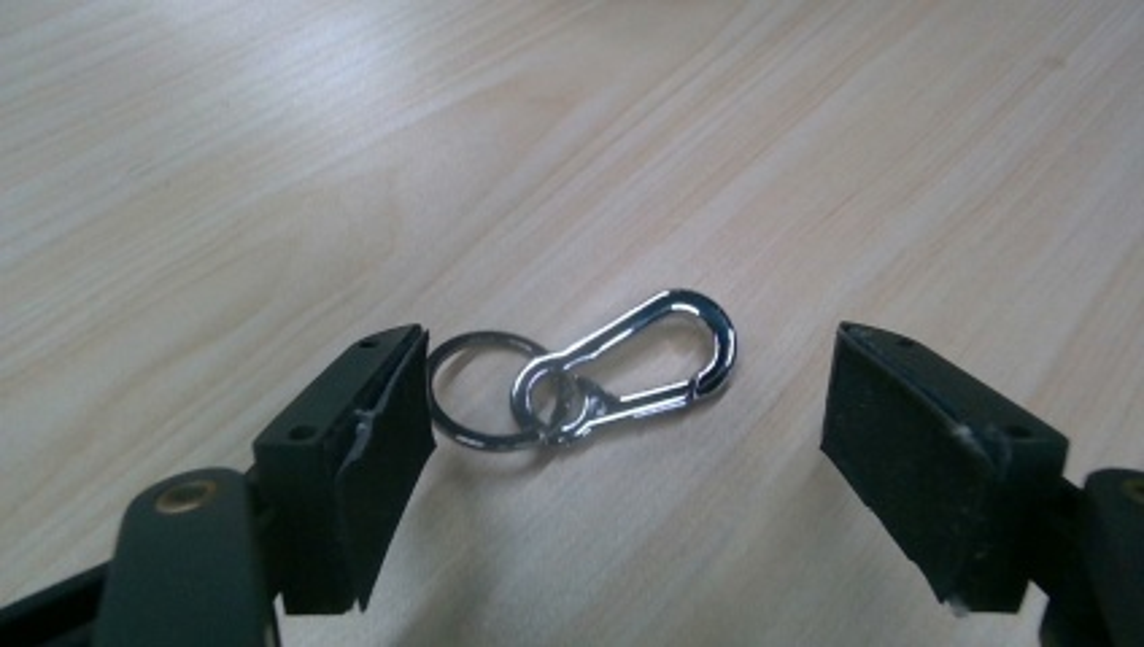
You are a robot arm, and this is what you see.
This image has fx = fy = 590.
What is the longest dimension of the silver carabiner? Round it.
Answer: About 5 centimeters, I think.
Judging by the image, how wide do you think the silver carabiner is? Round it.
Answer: My estimate is 2 centimeters.
